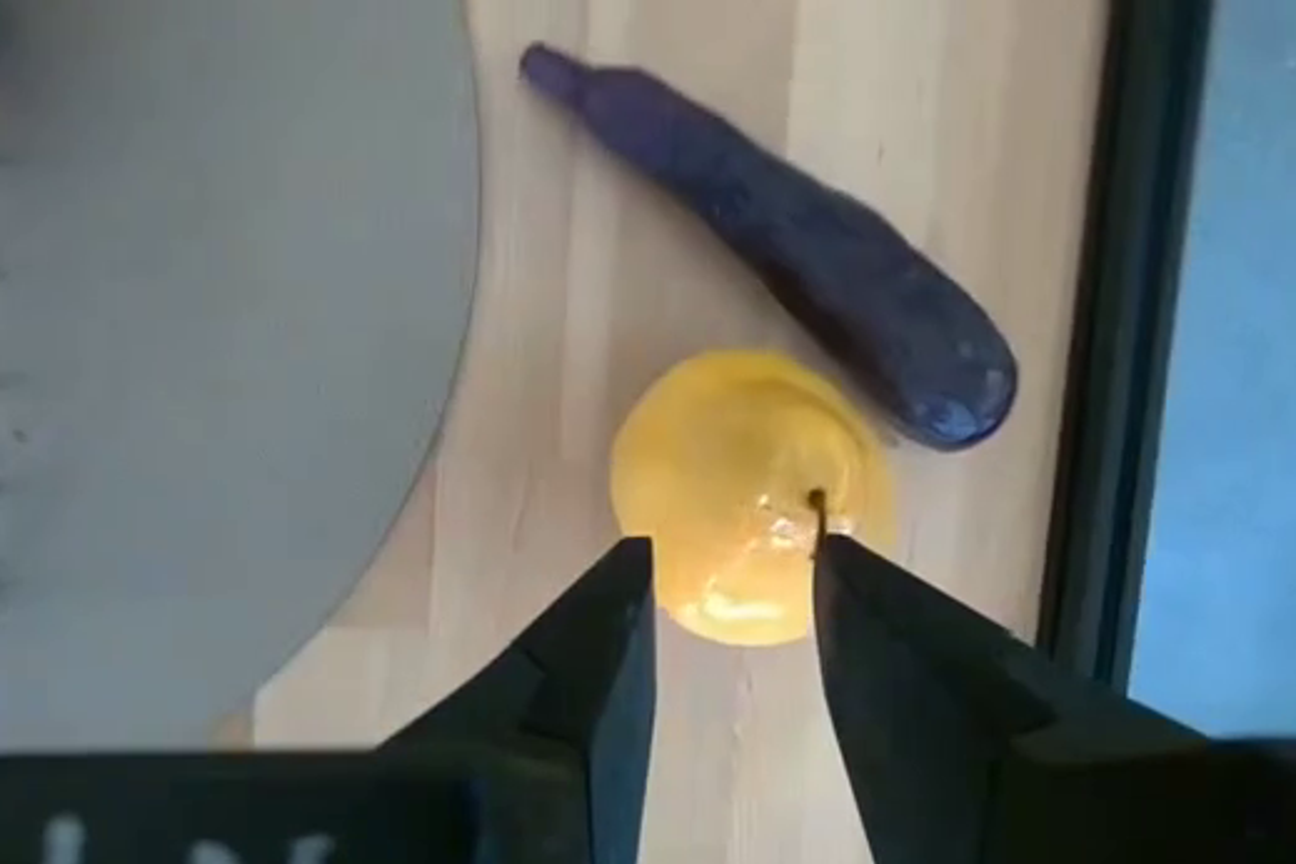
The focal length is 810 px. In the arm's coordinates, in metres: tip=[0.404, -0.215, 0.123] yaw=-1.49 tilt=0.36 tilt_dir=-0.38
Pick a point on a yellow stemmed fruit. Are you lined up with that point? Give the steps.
Yellow stemmed fruit: at (727, 488)
Where the gripper would land: (623, 505)
Offset right in the picture ≈ 0.017 m
Offset up in the picture ≈ 0.008 m
Picture right, in the arm's axes = (cos(yaw), sin(yaw)) = (cos(-1.49), sin(-1.49)) = (0.081, -0.997)
Picture up, in the arm's axes = (-sin(yaw), cos(yaw)) = (0.997, 0.081)
Move = offset right × picture right + offset up × picture up = 0.017 × (0.081, -0.997) + 0.008 × (0.997, 0.081) = (0.009, -0.016) m
New position = tip + move = (0.404, -0.215) + (0.009, -0.016) = (0.413, -0.231) m
Length of the move = √(0.009² + (-0.016)²) = 0.018 m
Lined up (within 0.02 m)? 0.018 < 0.02, so yes
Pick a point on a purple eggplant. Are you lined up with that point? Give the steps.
Purple eggplant: at (810, 238)
Where the gripper would land: (623, 505)
Offset right in the picture ≈ 0.050 m
Offset up in the picture ≈ 0.069 m
Picture right, in the arm's axes = (cos(yaw), sin(yaw)) = (cos(-1.49), sin(-1.49)) = (0.081, -0.997)
Picture up, in the arm's axes = (-sin(yaw), cos(yaw)) = (0.997, 0.081)
Move = offset right × picture right + offset up × picture up = 0.050 × (0.081, -0.997) + 0.069 × (0.997, 0.081) = (0.073, -0.044) m
New position = tip + move = (0.404, -0.215) + (0.073, -0.044) = (0.477, -0.259) m
Length of the move = √(0.073² + (-0.044)²) = 0.085 m
Lined up (within 0.02 m)? 0.085 ≥ 0.02, so no
